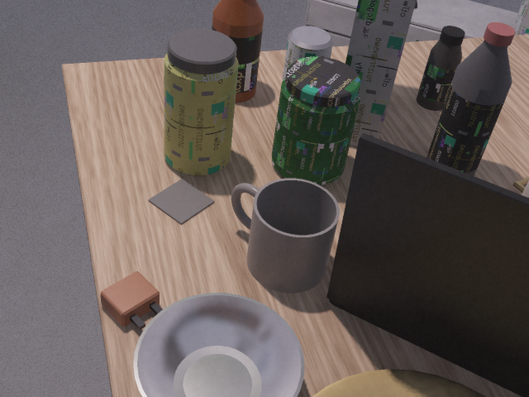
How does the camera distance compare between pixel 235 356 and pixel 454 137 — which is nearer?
pixel 235 356

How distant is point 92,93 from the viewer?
34.86 inches

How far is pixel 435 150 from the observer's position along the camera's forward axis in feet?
2.68

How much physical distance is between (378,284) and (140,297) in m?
0.22

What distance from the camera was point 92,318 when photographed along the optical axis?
165.3 centimetres

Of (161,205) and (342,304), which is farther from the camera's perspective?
(161,205)

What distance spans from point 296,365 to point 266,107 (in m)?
0.43

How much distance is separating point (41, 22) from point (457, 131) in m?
2.29

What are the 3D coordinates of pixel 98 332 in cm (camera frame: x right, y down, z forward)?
(-40.0, 32.4, 162.4)

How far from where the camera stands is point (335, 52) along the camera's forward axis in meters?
1.03

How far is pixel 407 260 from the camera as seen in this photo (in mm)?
561

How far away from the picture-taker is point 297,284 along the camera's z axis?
2.159ft

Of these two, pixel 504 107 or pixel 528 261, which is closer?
pixel 528 261

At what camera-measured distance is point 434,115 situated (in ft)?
3.05

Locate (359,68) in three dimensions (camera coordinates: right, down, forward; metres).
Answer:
(0.111, -0.152, 0.785)

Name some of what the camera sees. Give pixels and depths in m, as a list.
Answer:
- charger (131,299): 0.615 m
- bottle (440,69): 0.895 m

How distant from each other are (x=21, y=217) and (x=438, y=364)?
1.52 meters

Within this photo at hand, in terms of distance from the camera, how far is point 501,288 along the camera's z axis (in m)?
0.53
